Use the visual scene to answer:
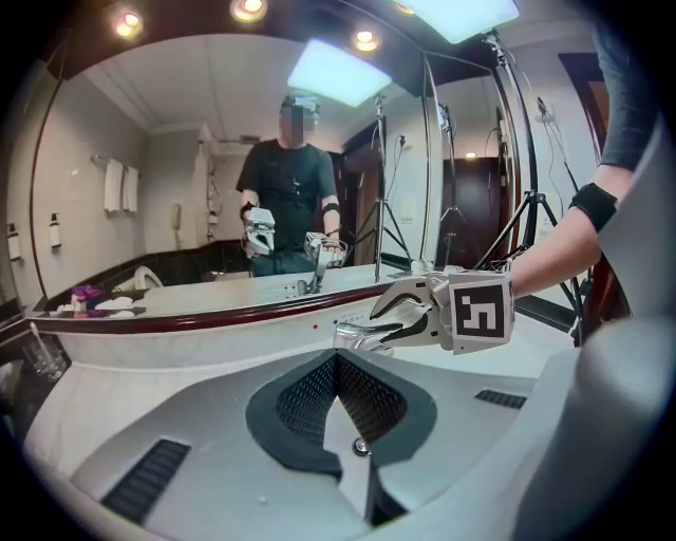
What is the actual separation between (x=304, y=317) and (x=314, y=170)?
0.829 metres

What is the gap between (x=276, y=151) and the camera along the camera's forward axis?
0.696 metres

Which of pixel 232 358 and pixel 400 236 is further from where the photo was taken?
pixel 400 236

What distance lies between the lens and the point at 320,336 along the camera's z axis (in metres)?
0.375

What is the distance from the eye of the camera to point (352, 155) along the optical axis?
1611mm

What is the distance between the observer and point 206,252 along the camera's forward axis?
152.6 centimetres

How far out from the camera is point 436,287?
0.165 m

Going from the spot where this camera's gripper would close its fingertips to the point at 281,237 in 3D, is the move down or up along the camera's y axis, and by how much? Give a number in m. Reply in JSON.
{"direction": "up", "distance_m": 0.220}

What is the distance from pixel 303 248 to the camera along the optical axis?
36.16 inches

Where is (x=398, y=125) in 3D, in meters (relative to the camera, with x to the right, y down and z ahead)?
(0.455, -1.041, 0.885)

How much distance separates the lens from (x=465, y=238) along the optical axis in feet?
2.214

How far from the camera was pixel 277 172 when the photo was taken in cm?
72.7

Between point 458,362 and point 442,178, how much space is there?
0.883 meters

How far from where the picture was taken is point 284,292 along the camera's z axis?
2.161 feet

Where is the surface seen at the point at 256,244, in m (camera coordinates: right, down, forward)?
(-0.266, -0.077, 0.494)

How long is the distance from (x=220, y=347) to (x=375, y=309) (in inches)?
12.54

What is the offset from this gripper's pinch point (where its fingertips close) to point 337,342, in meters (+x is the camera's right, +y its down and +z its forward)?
(-0.006, 0.085, 0.168)

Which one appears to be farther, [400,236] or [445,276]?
[400,236]

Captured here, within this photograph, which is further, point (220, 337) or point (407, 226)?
point (407, 226)

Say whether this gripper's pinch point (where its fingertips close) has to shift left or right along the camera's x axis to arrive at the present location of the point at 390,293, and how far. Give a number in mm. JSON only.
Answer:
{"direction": "right", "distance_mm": 76}

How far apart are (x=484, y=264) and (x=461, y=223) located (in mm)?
502

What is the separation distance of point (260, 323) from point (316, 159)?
898mm

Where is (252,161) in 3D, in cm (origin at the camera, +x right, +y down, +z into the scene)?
(-42.9, -55.2, 67.8)

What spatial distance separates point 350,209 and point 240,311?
1.738 metres

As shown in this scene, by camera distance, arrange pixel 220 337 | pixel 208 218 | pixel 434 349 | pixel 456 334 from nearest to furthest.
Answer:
1. pixel 456 334
2. pixel 220 337
3. pixel 434 349
4. pixel 208 218

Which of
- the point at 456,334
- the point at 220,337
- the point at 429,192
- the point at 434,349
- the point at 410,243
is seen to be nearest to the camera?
the point at 456,334

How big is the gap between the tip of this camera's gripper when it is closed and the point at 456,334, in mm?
128
